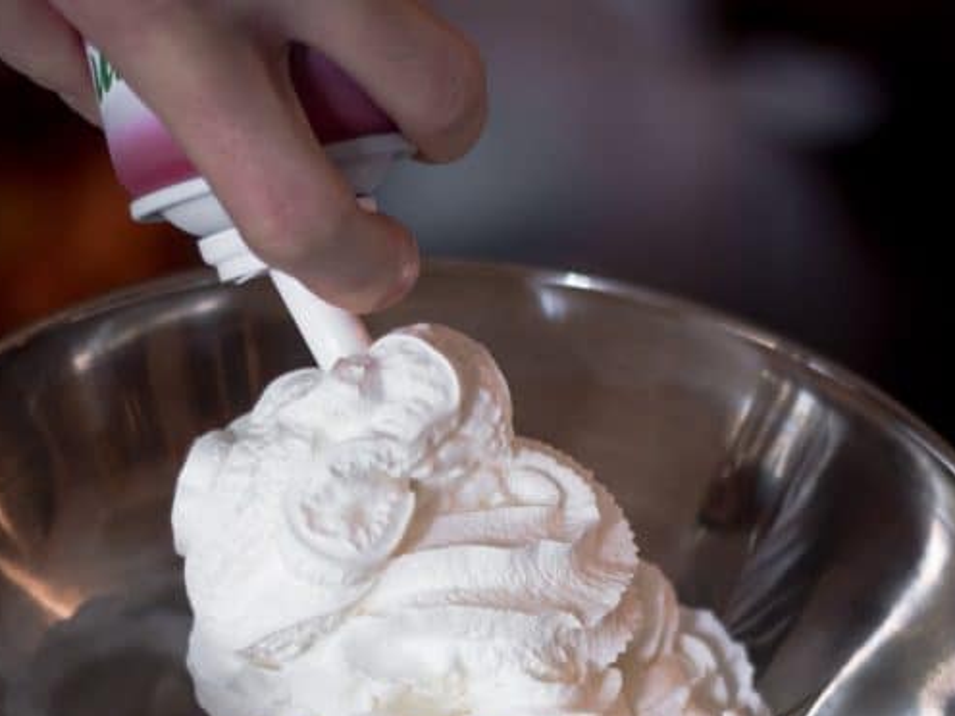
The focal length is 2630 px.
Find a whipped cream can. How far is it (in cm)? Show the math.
Pixel: (191, 191)
Edges: (114, 168), (395, 133)
Apparent size = √((395 − 114)² + (168 − 133)²) = 283 px
Actual size ≈ 5.5 cm
Depth = focal length × actual size / apparent size = 2630 × 5.5 / 283 = 51.1 cm
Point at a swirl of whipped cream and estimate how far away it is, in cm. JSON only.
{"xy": [451, 661], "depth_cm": 55.2}
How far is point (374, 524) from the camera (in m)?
0.55
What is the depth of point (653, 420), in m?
0.66
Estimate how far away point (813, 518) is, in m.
0.64
